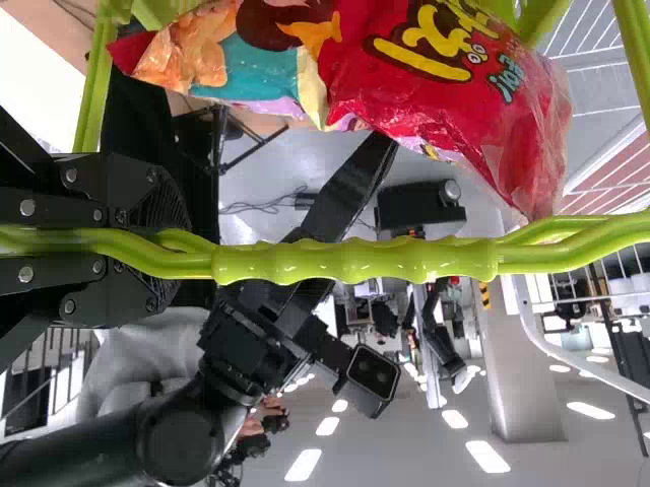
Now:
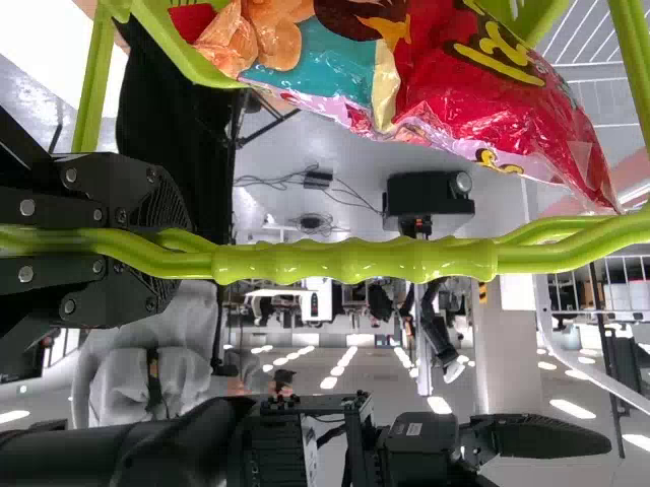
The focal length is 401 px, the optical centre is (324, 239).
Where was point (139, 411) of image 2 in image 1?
hidden
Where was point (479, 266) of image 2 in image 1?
moved
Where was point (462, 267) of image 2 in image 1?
moved
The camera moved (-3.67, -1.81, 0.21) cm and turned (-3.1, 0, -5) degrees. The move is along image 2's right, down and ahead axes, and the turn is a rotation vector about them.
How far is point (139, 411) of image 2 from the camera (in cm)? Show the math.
Same point in image 1: hidden, so can't triangulate
Estimated depth ≈ 111.9 cm
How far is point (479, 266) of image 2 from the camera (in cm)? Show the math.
Same point in image 1: it moved, so can't triangulate
Estimated depth ≈ 13.4 cm
